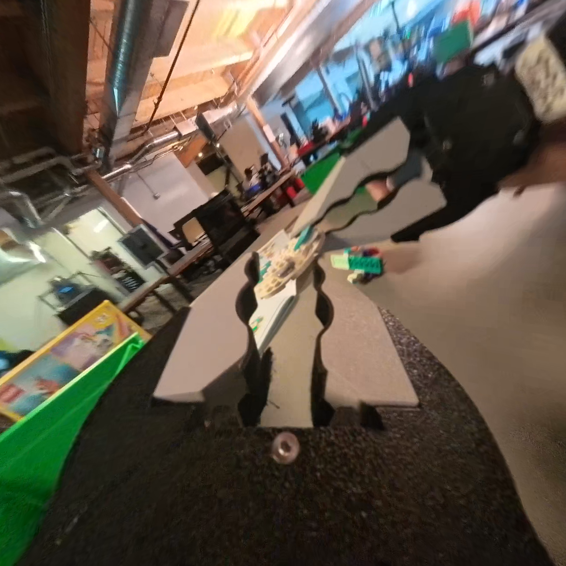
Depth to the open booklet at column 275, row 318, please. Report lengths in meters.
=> Roughly 0.313 meters
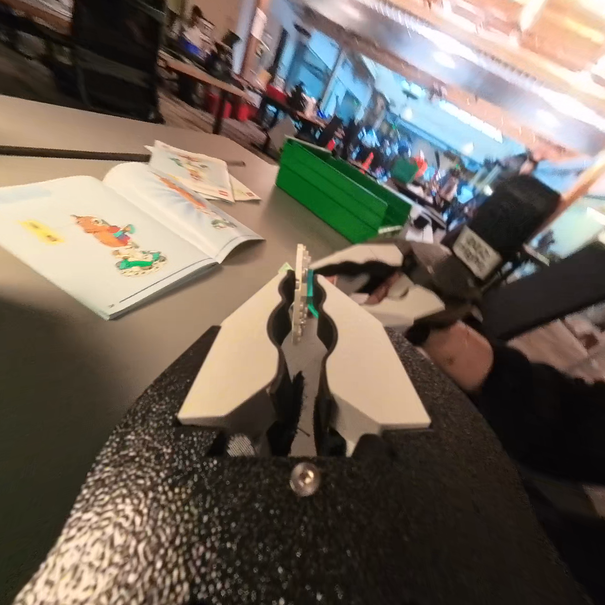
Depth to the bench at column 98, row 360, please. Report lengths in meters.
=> Roughly 0.163 meters
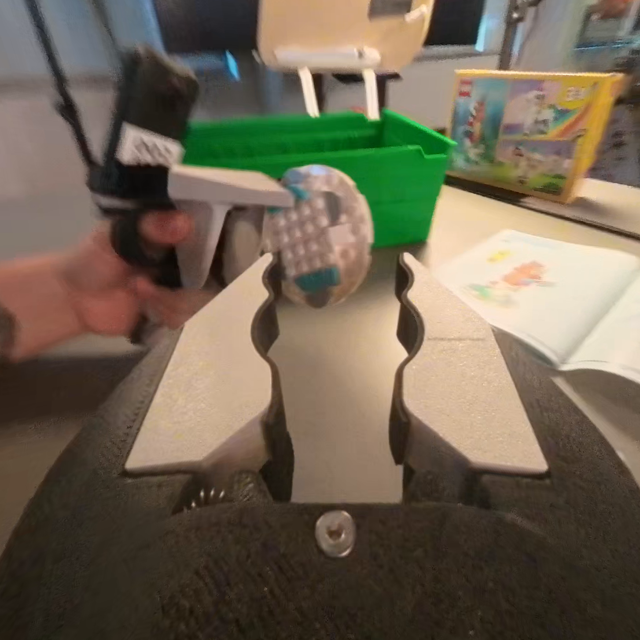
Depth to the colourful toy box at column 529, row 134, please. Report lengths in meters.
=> Roughly 0.416 meters
